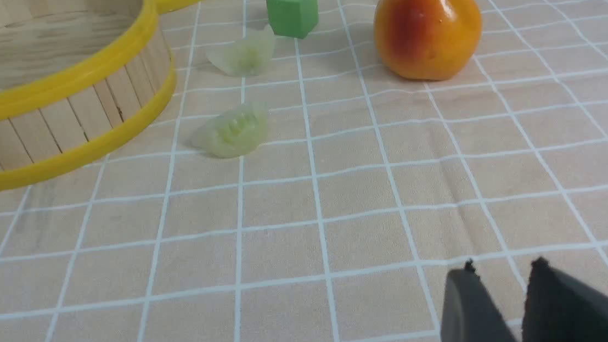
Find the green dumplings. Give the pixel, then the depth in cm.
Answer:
[231,132], 34.6 cm

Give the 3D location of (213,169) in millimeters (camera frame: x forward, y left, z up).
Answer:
(345, 63, 1)

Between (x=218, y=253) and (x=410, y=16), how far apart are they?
0.216 metres

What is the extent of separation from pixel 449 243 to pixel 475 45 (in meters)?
0.175

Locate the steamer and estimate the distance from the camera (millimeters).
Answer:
[53,116], 329 millimeters

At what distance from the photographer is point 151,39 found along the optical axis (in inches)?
14.81

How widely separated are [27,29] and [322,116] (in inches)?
11.58

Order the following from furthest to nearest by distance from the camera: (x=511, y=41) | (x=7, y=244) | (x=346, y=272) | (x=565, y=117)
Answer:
(x=511, y=41) → (x=565, y=117) → (x=7, y=244) → (x=346, y=272)

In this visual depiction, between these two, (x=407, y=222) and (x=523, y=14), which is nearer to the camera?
(x=407, y=222)

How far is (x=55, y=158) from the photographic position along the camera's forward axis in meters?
0.347

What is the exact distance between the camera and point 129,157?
363mm

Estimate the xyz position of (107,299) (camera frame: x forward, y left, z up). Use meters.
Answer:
(0.271, 0.107, -0.070)

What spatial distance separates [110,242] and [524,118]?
11.40 inches

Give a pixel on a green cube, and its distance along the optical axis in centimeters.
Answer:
[292,9], 45.4 centimeters

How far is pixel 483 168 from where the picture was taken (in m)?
0.321

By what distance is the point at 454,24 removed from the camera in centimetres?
36.1

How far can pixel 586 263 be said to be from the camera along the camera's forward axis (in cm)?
26.0

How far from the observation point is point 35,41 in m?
0.445

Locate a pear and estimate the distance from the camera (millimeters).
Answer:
(426,28), 361 millimeters

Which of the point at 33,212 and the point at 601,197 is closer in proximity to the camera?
the point at 601,197

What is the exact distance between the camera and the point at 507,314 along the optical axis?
0.795 feet
